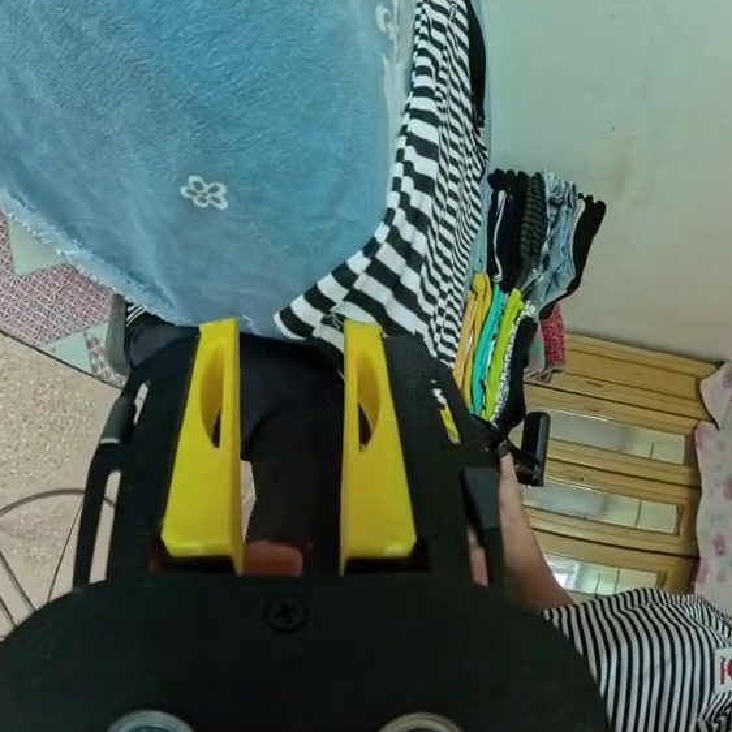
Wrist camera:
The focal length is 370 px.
The estimated distance from the surface at (x=371, y=220) to the surface at (x=358, y=261) is 3 cm.
The estimated distance from the surface at (x=199, y=494) to the surface at (x=489, y=361) is 98 cm.
The estimated distance from the surface at (x=593, y=345) to the surface at (x=136, y=82) is 264 cm.
